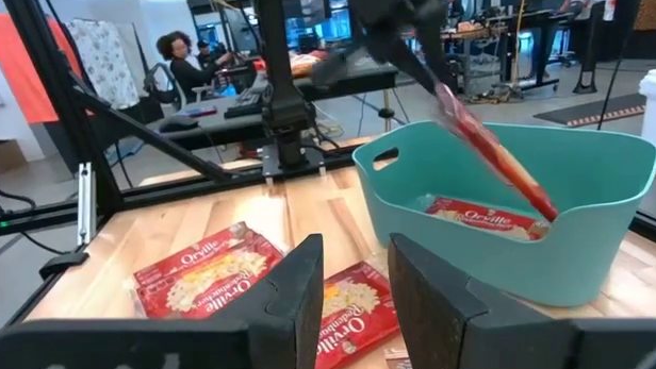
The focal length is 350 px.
<question>Assess if the tub at (x=585, y=258) is at a larger distance from the camera than the spot at pixel (x=628, y=119). Write 1 for yes and 0 for no.</question>
<answer>0</answer>
<question>For this image, determine the depth of the spot at pixel (x=359, y=290).</question>
<answer>Close to 0.36 m.</answer>
<question>How far back from the lens is the spot at pixel (x=382, y=256)?</question>
<answer>It's about 0.42 m away.</answer>
<question>How far do you reckon the spot at pixel (x=382, y=256) is from the tub at (x=585, y=258)?</question>
<answer>Just about 0.21 m.</answer>
<question>How far from the camera would you say the spot at pixel (x=539, y=93) is?</question>
<answer>Its depth is about 3.93 m.</answer>
<question>is the spot at pixel (x=454, y=53) nearer to camera compared to the spot at pixel (x=580, y=112)
Write 1 for yes and 0 for no.</question>
<answer>0</answer>
<question>Give me the range from the camera to the spot at pixel (x=451, y=145).</question>
<answer>It's about 0.46 m away.</answer>
